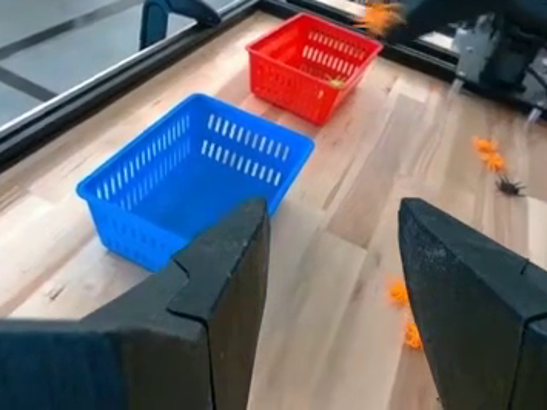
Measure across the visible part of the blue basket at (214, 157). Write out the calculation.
Real size ≈ 15.7 cm
Edge pixels: (110, 249), (270, 123)
Size in the image = √((270 - 110)² + (249 - 123)²) = 204 px
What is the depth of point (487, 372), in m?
0.069
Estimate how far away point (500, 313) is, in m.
0.066
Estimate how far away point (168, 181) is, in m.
0.406
